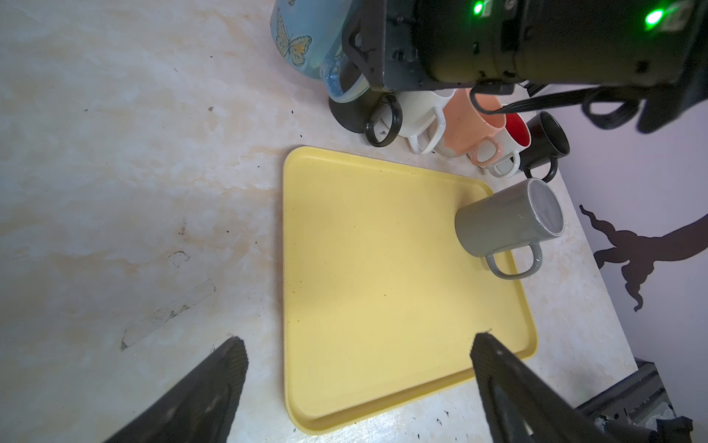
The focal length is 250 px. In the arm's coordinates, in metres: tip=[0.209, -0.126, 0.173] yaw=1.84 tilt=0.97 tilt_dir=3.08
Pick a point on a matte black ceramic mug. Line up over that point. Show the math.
Matte black ceramic mug: at (355, 114)
Where the gripper would land: (279, 342)
Offset right in the image ≈ 0.063 m
Offset up in the image ≈ 0.259 m
Image right, in the arm's axes = (cos(yaw), sin(yaw)) = (cos(1.84), sin(1.84)) = (-0.266, 0.964)
Image up, in the arm's axes = (-sin(yaw), cos(yaw)) = (-0.964, -0.266)
Move = offset right × image right + offset up × image up = 0.063 × (-0.266, 0.964) + 0.259 × (-0.964, -0.266) = (-0.266, -0.008) m
New position = tip + move = (0.209, -0.126) + (-0.266, -0.008) = (-0.057, -0.134) m
Length of the move = √((-0.266)² + (-0.008)²) = 0.266 m
Lined up to begin with (within 0.02 m)? 0.266 ≥ 0.02, so no
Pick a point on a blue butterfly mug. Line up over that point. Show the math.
Blue butterfly mug: at (306, 22)
Where the gripper would land: (279, 342)
Offset right in the image ≈ -0.028 m, after correcting for the viewing angle (in raw pixels, the point is right of the landing spot)
Offset up in the image ≈ 0.237 m
Image right, in the arm's axes = (cos(yaw), sin(yaw)) = (cos(1.84), sin(1.84)) = (-0.266, 0.964)
Image up, in the arm's axes = (-sin(yaw), cos(yaw)) = (-0.964, -0.266)
Move = offset right × image right + offset up × image up = -0.028 × (-0.266, 0.964) + 0.237 × (-0.964, -0.266) = (-0.221, -0.090) m
New position = tip + move = (0.209, -0.126) + (-0.221, -0.090) = (-0.012, -0.216) m
Length of the move = √((-0.221)² + (-0.090)²) = 0.239 m
Lined up to begin with (within 0.02 m)? 0.239 ≥ 0.02, so no
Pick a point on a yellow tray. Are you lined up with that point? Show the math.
Yellow tray: at (389, 297)
Where the gripper would land: (279, 342)
Offset right in the image ≈ 0.125 m
Offset up in the image ≈ 0.042 m
Image right, in the arm's axes = (cos(yaw), sin(yaw)) = (cos(1.84), sin(1.84)) = (-0.266, 0.964)
Image up, in the arm's axes = (-sin(yaw), cos(yaw)) = (-0.964, -0.266)
Move = offset right × image right + offset up × image up = 0.125 × (-0.266, 0.964) + 0.042 × (-0.964, -0.266) = (-0.074, 0.109) m
New position = tip + move = (0.209, -0.126) + (-0.074, 0.109) = (0.135, -0.017) m
Length of the move = √((-0.074)² + 0.109²) = 0.132 m
Lined up (within 0.02 m)? 0.132 ≥ 0.02, so no
